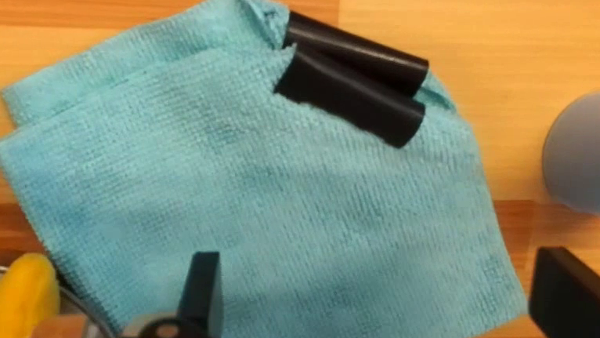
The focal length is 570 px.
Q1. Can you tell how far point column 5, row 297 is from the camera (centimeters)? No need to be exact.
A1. roughly 17 cm

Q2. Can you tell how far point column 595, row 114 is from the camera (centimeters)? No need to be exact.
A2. roughly 23 cm

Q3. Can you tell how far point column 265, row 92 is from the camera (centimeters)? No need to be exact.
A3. roughly 21 cm

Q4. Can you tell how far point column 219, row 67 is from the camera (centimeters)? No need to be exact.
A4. roughly 20 cm

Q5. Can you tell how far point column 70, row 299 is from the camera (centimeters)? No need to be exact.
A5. roughly 20 cm

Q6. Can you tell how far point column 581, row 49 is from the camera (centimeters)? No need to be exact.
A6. roughly 24 cm

